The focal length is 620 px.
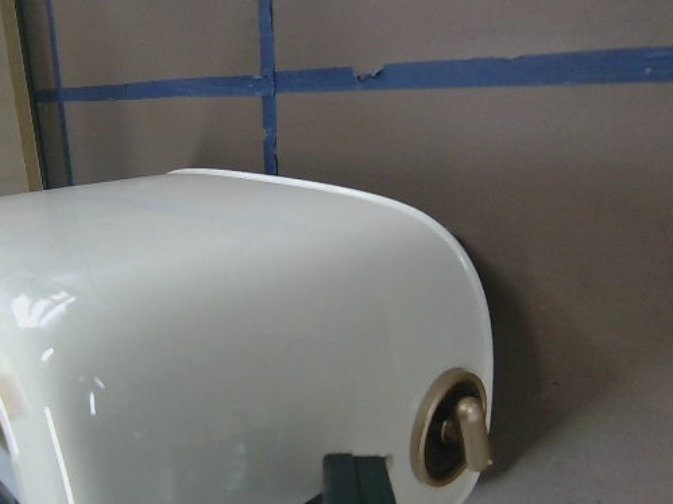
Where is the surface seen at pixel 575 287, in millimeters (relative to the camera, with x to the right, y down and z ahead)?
(80, 12, 213)

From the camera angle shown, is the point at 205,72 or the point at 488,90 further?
the point at 205,72

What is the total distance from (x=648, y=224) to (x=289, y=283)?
0.11 m

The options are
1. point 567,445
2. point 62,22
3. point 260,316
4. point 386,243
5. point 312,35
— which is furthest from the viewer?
point 62,22

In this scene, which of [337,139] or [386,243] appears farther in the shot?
[337,139]

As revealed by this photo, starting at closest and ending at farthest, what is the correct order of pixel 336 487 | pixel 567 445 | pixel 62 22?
pixel 336 487 < pixel 567 445 < pixel 62 22

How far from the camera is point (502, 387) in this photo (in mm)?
241

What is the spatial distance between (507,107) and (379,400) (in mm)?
110

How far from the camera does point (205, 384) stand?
5.97 inches

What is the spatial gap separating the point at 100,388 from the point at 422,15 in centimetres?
17.4

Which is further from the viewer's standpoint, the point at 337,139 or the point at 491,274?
the point at 337,139

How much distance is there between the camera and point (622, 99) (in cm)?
19.2

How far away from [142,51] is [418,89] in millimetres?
206

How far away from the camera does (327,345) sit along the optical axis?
0.571 feet

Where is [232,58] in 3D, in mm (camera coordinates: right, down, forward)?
(-52, -98, 314)

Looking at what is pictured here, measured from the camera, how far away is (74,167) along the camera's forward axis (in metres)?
0.47

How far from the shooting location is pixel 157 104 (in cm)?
37.2

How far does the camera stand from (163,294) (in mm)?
158

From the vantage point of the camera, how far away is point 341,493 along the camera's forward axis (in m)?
0.14

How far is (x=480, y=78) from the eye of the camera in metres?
0.22

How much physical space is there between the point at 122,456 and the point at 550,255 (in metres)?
0.15

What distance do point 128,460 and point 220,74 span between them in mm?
232

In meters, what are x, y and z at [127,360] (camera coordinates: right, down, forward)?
(-0.049, 0.026, 0.144)
